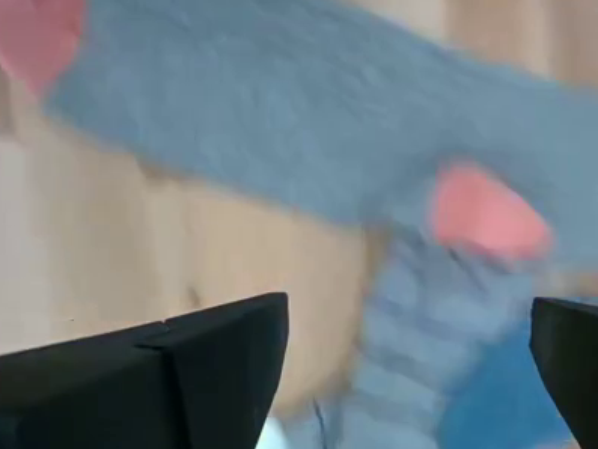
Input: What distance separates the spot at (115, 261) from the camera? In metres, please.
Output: 0.21 metres
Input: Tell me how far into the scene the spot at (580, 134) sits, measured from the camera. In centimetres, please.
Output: 21 centimetres
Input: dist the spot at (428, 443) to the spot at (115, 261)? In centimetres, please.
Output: 16 centimetres
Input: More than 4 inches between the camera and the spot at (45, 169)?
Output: yes
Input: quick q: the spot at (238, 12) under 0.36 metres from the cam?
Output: yes
